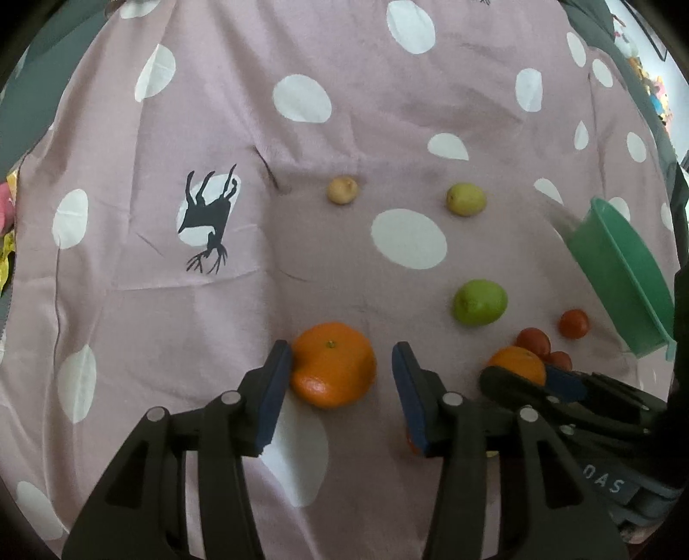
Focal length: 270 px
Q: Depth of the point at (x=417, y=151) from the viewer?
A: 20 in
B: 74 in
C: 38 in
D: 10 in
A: D
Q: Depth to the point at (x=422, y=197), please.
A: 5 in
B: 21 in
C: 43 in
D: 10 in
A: D
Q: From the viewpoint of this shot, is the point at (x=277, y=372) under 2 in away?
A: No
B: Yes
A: A
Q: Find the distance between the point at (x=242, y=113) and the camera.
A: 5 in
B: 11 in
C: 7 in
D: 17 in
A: C
